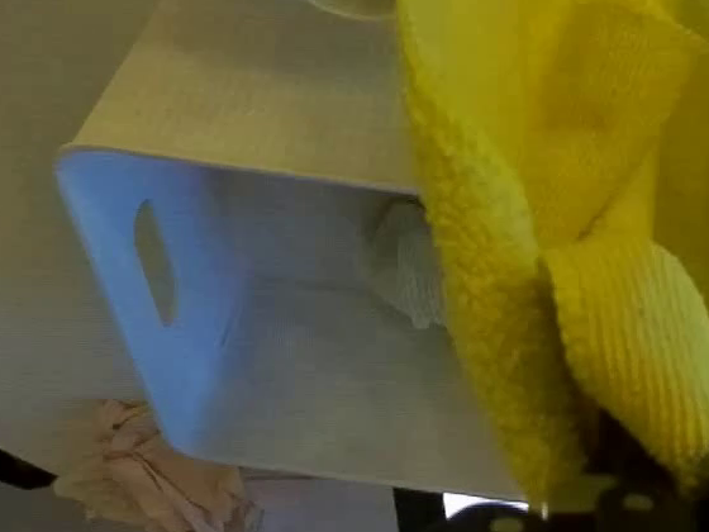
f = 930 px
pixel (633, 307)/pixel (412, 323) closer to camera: pixel (633, 307)
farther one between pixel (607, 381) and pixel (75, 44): pixel (75, 44)
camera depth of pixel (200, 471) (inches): 37.4
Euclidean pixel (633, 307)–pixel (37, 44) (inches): 21.5
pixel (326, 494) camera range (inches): 38.9
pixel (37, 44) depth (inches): 24.1
